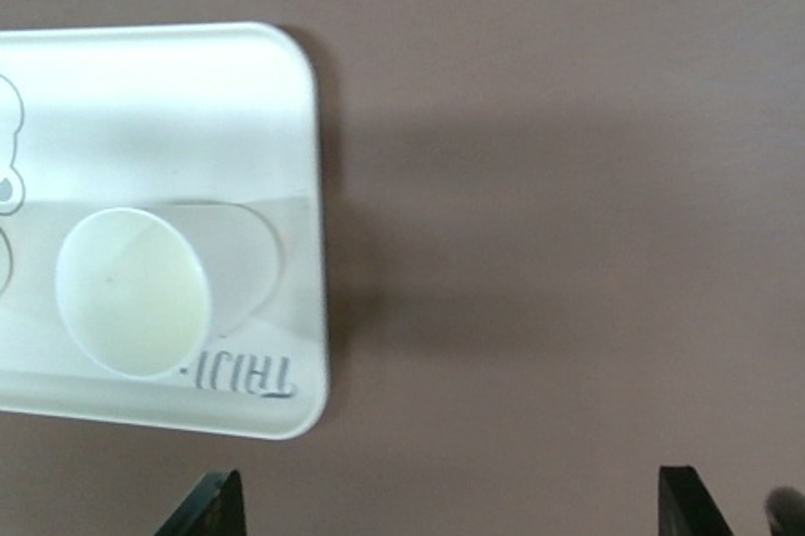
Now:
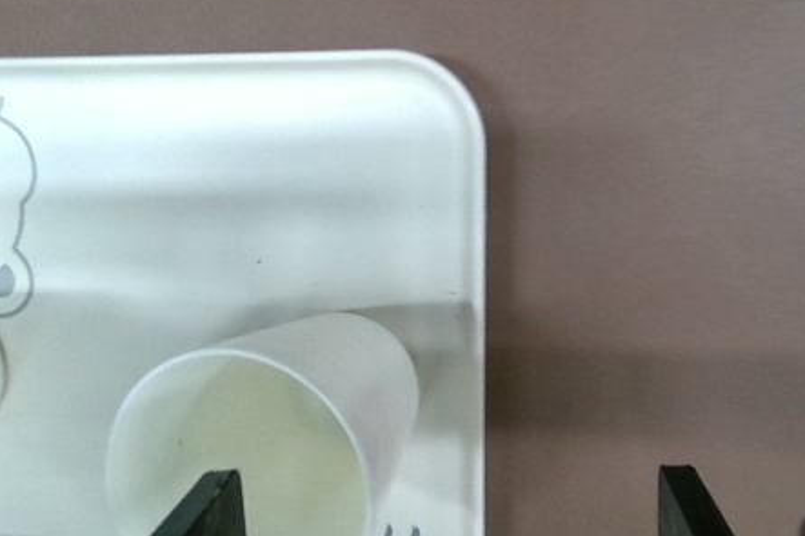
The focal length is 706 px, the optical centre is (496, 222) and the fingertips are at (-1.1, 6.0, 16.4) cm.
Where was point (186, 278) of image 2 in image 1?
[127, 186]
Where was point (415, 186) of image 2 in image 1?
[272, 116]
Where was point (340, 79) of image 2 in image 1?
[221, 43]
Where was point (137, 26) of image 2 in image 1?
[88, 7]
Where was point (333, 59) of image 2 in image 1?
[215, 29]
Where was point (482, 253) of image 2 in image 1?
[318, 162]
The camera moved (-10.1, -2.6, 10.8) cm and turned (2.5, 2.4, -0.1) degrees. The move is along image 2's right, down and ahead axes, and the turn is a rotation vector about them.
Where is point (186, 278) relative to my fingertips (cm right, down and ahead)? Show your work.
Match in image 1: (127, 186)
Lens distortion: small
Without the rotation = (127, 186) rotated by (-2.5, -2.4, 0.1) degrees = (89, 216)
Shift in x = 89 - 186 = -97 px
Pixels from centre = 89 - 496 = -407 px
Depth = (focal length * move right - pixels from centre * move ahead) / shift = (706 * (-10.1) - (-407) * 10.8) / (-97) = (-7130.6 - (-4395.6)) / (-97) = -2735 / (-97) = 28.2 cm
Right of the camera: about -12.5 cm
Down from the camera: about 2.3 cm
From the fingertips = (right, down, depth) - fingertips = (-12.5, 2.3, 28.2) - (-1.1, 6.0, 16.4) = (-11.4, -3.7, 11.8) cm
Would closing now pinch that exact spot? no
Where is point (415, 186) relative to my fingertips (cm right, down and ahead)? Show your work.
Match in image 1: (272, 116)
Lens distortion: small
Without the rotation = (272, 116) rotated by (-2.5, -2.4, 0.1) degrees = (241, 146)
Shift in x = 241 - 415 = -174 px
Pixels from centre = 241 - 496 = -255 px
Depth = (focal length * move right - pixels from centre * move ahead) / shift = (706 * (-10.1) - (-255) * 10.8) / (-174) = (-7130.6 - (-2754)) / (-174) = -4376.6 / (-174) = 25.2 cm
Right of the camera = (x - centre x) * depth / focal length = (415 - 496) * 25.2 / 706 = -2.9 cm
Down from the camera = (y - centre y) * depth / focal length = (186 - 222) * 25.2 / 706 = -1.3 cm
From the fingertips = (right, down, depth) - fingertips = (-2.9, -1.3, 25.2) - (-1.1, 6.0, 16.4) = (-1.8, -7.3, 8.8) cm
Would closing now pinch that exact spot? no
